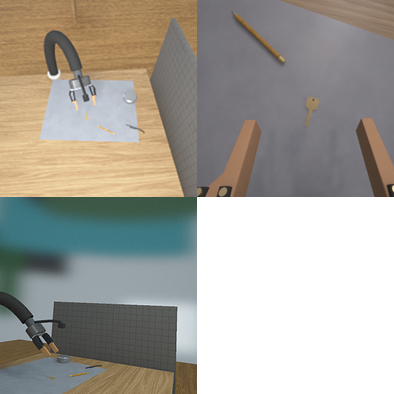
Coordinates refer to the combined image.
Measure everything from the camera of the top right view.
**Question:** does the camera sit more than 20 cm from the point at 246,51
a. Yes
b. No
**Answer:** a

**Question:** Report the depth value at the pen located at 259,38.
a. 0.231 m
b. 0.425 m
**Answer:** a

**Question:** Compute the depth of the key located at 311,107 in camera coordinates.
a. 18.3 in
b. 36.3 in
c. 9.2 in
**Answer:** c

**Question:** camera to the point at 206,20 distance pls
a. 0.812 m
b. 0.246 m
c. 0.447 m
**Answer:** b

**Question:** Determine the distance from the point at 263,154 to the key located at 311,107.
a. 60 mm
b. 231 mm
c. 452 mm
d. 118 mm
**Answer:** d

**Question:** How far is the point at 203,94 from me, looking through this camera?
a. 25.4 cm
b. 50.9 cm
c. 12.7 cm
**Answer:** a

